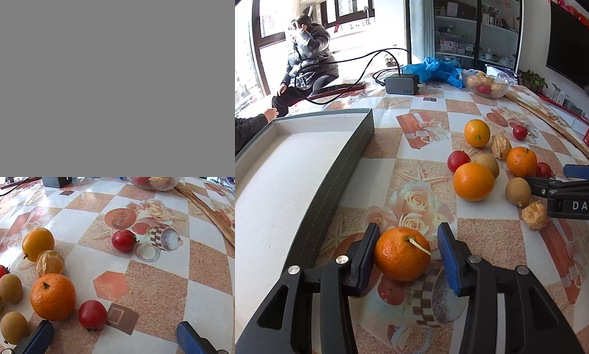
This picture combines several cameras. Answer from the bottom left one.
**Question:** To grasp the red tomato at (x=92, y=314), what opening width is needed?
**Answer:** 2.2 cm.

**Question:** Quick one: depth of the red tomato at (x=92, y=314)?
A) 10.1 cm
B) 7.1 cm
**Answer:** A)

